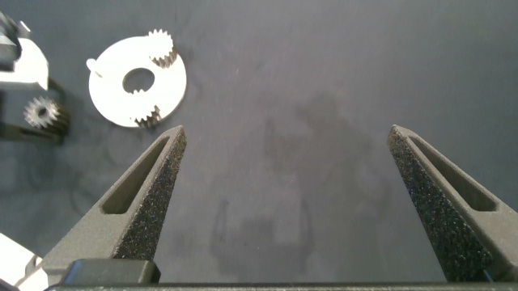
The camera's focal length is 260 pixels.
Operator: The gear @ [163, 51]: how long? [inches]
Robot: It's about 2.0 inches long.
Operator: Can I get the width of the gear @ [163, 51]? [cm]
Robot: It's about 3.4 centimetres across.
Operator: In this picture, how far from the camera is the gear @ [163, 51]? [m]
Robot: 0.364 metres.
